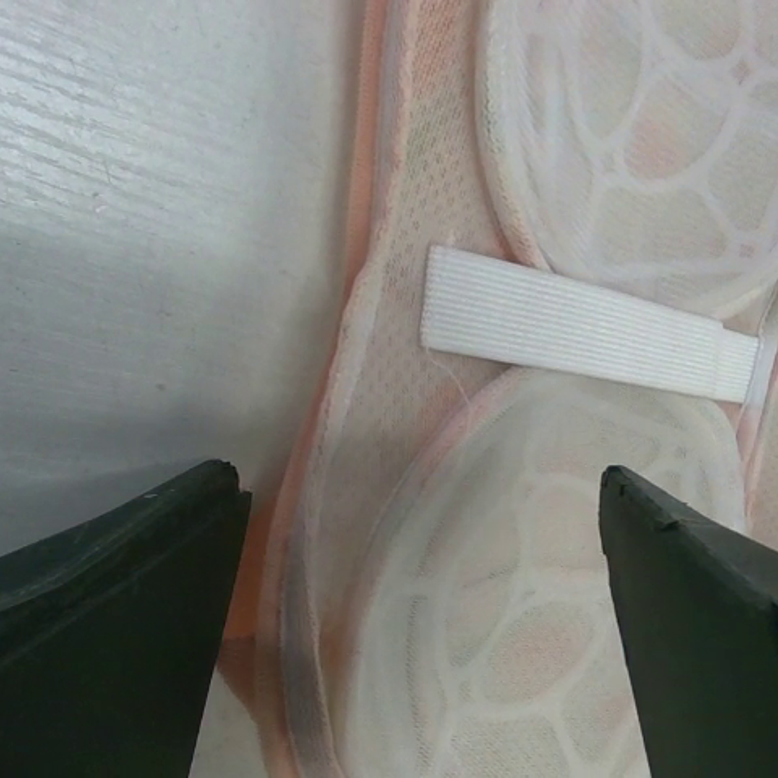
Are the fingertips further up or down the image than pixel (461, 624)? Up.
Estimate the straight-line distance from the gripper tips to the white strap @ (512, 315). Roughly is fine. 55 millimetres.
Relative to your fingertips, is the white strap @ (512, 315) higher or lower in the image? Higher.
